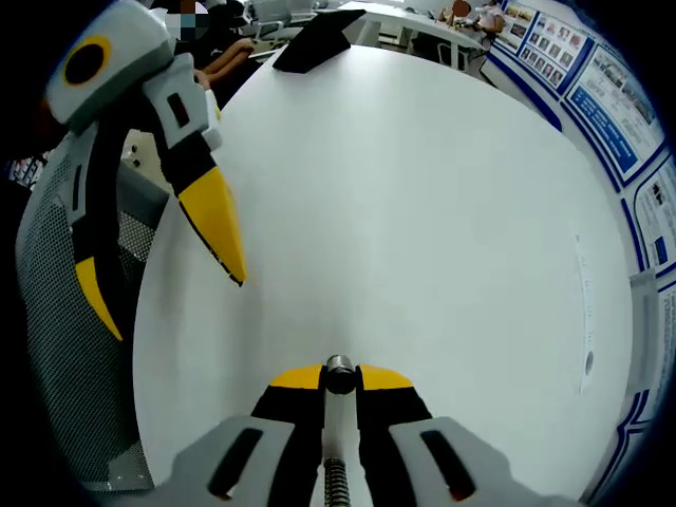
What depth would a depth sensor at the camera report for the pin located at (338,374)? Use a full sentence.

The camera depth at the pin located at (338,374) is 10.5 centimeters.

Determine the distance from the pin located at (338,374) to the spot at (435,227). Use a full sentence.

distance from the pin located at (338,374) to the spot at (435,227) is roughly 14.8 centimeters

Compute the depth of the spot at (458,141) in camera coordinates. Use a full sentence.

Measured from the camera, the spot at (458,141) is 23.6 centimeters away.

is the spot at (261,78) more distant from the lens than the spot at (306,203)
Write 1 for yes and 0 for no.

1

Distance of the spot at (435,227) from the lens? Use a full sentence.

Relative to the camera, the spot at (435,227) sits at a depth of 18.7 centimeters.

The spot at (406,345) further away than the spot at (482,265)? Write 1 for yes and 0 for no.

0

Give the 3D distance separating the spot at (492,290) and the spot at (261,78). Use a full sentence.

distance from the spot at (492,290) to the spot at (261,78) is roughly 44.5 centimeters

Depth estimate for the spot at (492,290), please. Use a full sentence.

Along the camera's viewing axis, the spot at (492,290) is 17.1 centimeters out.

